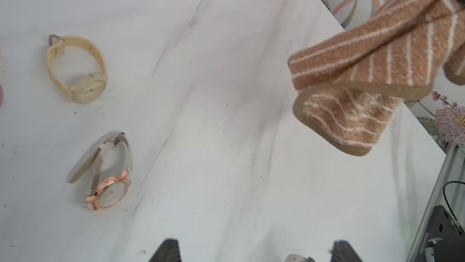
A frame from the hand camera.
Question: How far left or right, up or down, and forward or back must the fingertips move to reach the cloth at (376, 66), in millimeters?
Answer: 79 mm right; 13 mm up; 131 mm forward

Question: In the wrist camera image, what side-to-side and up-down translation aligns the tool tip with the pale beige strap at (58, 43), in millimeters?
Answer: 212 mm left; 2 mm up

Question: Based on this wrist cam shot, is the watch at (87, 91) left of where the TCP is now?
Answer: yes

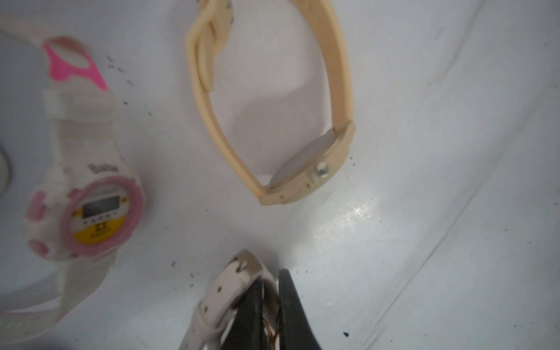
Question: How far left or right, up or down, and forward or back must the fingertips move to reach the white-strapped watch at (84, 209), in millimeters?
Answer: 63 mm left; 48 mm up; 10 mm back

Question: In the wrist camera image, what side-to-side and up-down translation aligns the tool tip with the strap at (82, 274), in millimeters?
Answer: 71 mm left; 25 mm up

